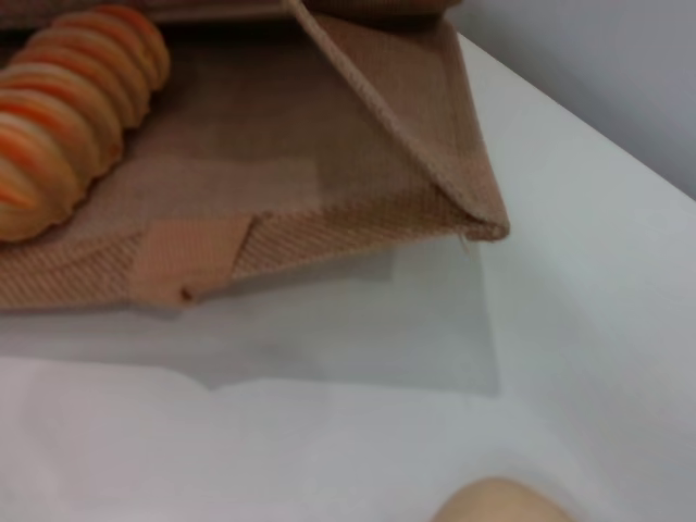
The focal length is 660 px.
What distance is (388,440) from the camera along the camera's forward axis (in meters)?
0.228

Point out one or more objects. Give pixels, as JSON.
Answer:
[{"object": "pastry", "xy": [495, 504]}, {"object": "handbag", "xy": [359, 185]}]

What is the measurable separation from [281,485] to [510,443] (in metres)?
0.080

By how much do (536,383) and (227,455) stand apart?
11.5cm

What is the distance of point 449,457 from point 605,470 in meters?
0.053

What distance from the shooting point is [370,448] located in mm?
226

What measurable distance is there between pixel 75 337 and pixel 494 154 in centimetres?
21.0

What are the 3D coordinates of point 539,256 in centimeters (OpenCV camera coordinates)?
(8.1, -0.3, 28.8)

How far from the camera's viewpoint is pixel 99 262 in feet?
0.818

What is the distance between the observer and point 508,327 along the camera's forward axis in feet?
0.860

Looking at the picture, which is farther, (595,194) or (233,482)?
(595,194)

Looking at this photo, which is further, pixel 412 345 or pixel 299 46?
pixel 299 46

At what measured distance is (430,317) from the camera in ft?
0.863

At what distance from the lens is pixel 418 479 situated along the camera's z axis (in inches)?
8.67

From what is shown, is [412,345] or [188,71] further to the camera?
[188,71]

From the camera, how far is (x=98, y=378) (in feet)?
0.775

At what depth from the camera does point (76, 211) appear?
271 millimetres

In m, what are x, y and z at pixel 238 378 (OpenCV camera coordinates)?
(-0.042, 0.042, 0.240)
